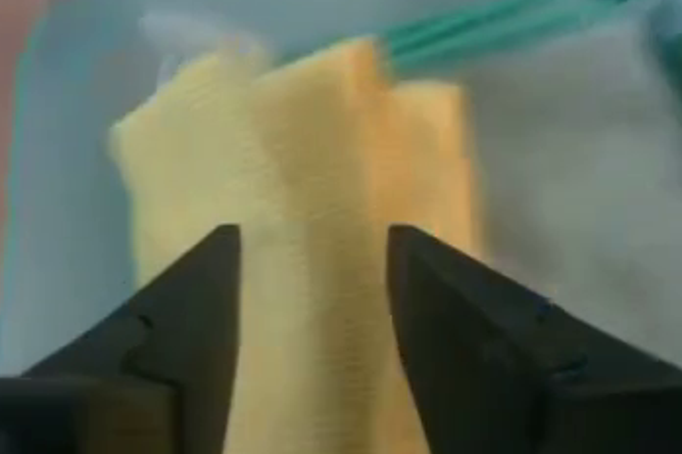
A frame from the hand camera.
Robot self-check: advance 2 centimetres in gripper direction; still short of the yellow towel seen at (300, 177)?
yes

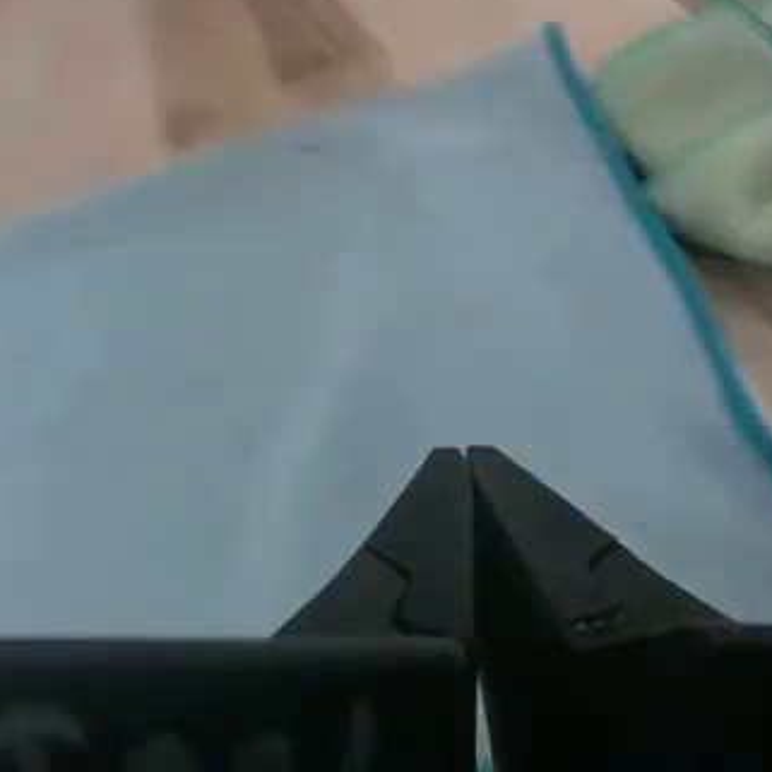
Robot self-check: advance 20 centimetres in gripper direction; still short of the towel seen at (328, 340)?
no

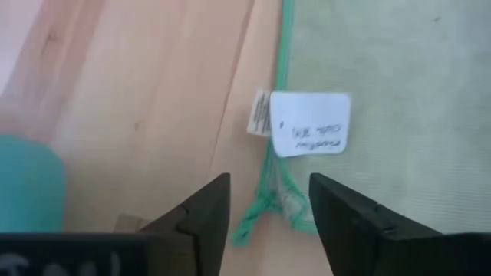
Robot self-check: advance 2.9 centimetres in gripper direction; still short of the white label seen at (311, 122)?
yes

